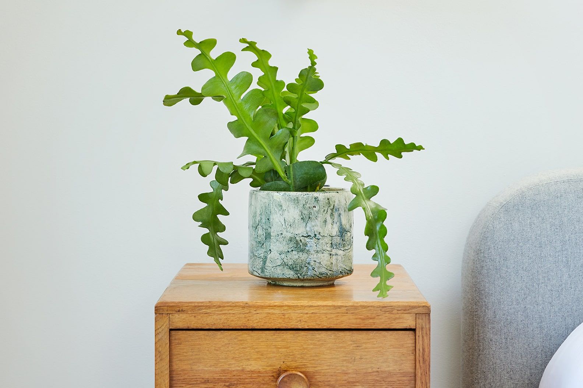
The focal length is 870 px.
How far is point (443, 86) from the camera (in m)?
1.542
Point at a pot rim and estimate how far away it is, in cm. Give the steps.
Location: (306, 193)
Edge pixels: (250, 192), (349, 191)
Size in the image = sqrt((349 - 250)^2 + (192 - 191)^2) = 99 px
Real size: about 14.7 cm
Depth = focal length * real size / size in the image = 870 * 14.7 / 99 = 129.2 cm
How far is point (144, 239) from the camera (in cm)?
153.7
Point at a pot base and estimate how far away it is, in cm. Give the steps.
Location: (302, 283)
Edge pixels: (267, 283), (335, 281)
Size in the image = sqrt((335 - 267)^2 + (283 - 281)^2) = 68 px
Real size: about 9.9 cm
Depth = focal length * real size / size in the image = 870 * 9.9 / 68 = 126.7 cm
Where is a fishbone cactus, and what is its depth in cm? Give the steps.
Location: (277, 143)
Edge pixels: (177, 32), (392, 274)
Size in the image = sqrt((392 - 177)^2 + (274 - 32)^2) = 324 px
Real size: about 46.1 cm
Depth = focal length * real size / size in the image = 870 * 46.1 / 324 = 123.8 cm
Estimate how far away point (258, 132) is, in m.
1.224
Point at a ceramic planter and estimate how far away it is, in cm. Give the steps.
Location: (301, 236)
Edge pixels: (249, 236), (352, 237)
Size in the image = sqrt((352 - 249)^2 + (237 - 236)^2) = 103 px
Real size: about 14.7 cm
Depth = focal length * real size / size in the image = 870 * 14.7 / 103 = 124.2 cm
